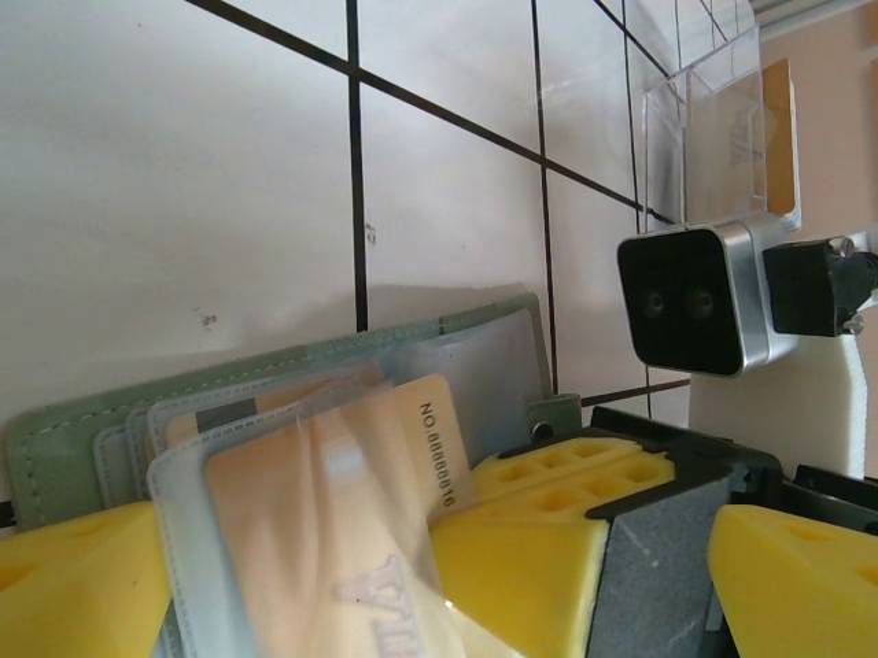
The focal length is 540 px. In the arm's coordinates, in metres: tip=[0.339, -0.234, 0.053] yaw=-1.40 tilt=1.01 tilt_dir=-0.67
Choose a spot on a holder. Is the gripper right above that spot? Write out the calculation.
Holder: at (82, 439)
Spot straight below the gripper: (331, 508)
Gap right in the picture ~ -0.043 m
Gap up in the picture ~ 0.016 m
Picture right, in the arm's axes = (cos(yaw), sin(yaw)) = (cos(-1.40), sin(-1.40)) = (0.170, -0.985)
Picture up, in the arm's axes = (-sin(yaw), cos(yaw)) = (0.985, 0.170)
Move = gap right * picture right + gap up * picture up = -0.043 * (0.170, -0.985) + 0.016 * (0.985, 0.170) = (0.008, 0.045) m
New position = tip + move = (0.339, -0.234) + (0.008, 0.045) = (0.347, -0.189) m
Length of the move = sqrt(0.008**2 + 0.045**2) = 0.046 m
Lined up (within 0.02 m)? 0.046 >= 0.02, so no
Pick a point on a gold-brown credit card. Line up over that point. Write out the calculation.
Gold-brown credit card: at (432, 432)
Spot straight below the gripper: (331, 508)
Gap right in the picture ~ 0.025 m
Gap up in the picture ~ 0.015 m
Picture right, in the arm's axes = (cos(yaw), sin(yaw)) = (cos(-1.40), sin(-1.40)) = (0.170, -0.985)
Picture up, in the arm's axes = (-sin(yaw), cos(yaw)) = (0.985, 0.170)
Move = gap right * picture right + gap up * picture up = 0.025 * (0.170, -0.985) + 0.015 * (0.985, 0.170) = (0.019, -0.022) m
New position = tip + move = (0.339, -0.234) + (0.019, -0.022) = (0.358, -0.256) m
Length of the move = sqrt(0.019**2 + (-0.022)**2) = 0.029 m
Already lined up (within 0.02 m)? 0.029 >= 0.02, so no
